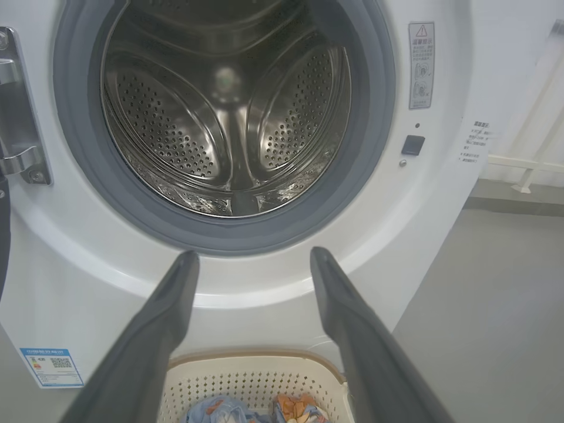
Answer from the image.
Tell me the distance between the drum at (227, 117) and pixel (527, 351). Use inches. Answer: 36 in
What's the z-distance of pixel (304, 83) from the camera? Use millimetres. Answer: 614 mm
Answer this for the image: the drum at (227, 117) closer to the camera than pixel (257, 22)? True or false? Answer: false
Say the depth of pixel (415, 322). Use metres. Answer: 0.74 m
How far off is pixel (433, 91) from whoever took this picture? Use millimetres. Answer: 321 mm
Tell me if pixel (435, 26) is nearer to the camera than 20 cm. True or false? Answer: false
